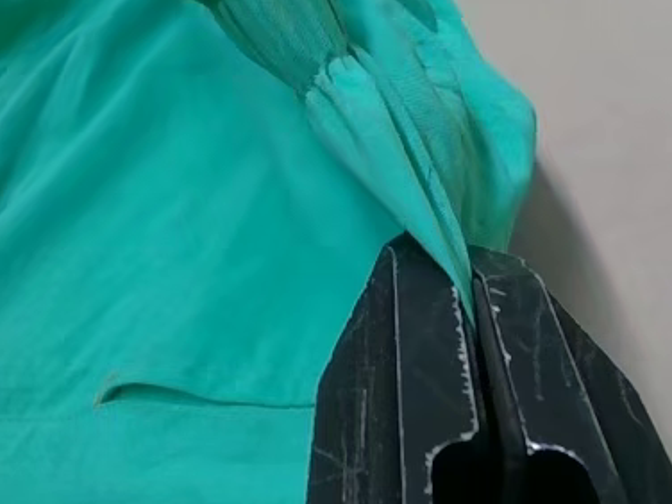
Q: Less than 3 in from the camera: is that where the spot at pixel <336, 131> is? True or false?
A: false
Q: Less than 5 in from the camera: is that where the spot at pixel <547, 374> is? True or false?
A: true
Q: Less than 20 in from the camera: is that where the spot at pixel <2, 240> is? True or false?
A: true
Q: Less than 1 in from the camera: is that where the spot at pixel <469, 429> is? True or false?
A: false
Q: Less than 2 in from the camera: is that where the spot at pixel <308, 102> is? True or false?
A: false
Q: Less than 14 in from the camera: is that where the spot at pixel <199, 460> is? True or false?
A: true
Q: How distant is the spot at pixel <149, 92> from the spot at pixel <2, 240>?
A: approx. 2.6 in
